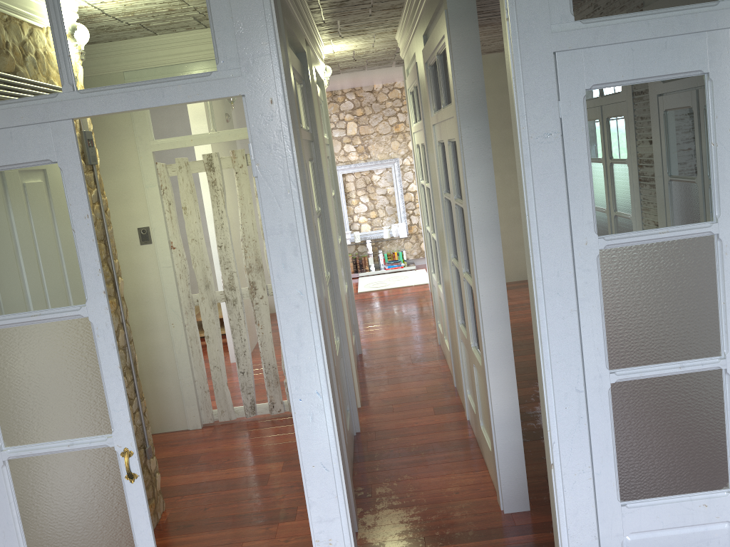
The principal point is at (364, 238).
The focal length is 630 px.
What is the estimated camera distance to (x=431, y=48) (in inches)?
145

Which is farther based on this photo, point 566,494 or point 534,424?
point 534,424

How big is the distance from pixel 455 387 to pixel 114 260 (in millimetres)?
2857

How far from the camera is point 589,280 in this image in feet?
6.36

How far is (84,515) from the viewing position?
2.07m

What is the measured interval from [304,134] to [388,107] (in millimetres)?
6712

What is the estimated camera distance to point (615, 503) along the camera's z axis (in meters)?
2.04

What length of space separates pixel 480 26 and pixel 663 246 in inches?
177

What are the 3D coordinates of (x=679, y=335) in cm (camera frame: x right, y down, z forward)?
(98, 30, 198)

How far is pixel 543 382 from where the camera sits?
2008 millimetres

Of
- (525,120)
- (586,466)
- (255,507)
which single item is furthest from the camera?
(255,507)

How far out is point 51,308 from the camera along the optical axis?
1971mm

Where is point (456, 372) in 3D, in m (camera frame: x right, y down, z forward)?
(0.71, 1.05, 4.91)

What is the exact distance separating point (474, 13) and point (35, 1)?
6.23ft

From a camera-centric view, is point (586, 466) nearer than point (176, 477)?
Yes

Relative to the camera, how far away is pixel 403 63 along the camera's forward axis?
25.5 ft

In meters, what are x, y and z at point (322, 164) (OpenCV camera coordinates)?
(-0.29, -0.51, 4.32)

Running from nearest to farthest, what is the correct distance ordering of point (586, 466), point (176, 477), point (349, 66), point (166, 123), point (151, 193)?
point (586, 466) < point (176, 477) < point (151, 193) < point (349, 66) < point (166, 123)

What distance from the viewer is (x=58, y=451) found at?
203 cm

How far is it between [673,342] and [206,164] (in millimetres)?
3608

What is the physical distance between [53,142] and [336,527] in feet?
4.89

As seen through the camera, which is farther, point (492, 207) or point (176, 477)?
point (176, 477)

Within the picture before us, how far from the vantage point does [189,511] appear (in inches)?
148
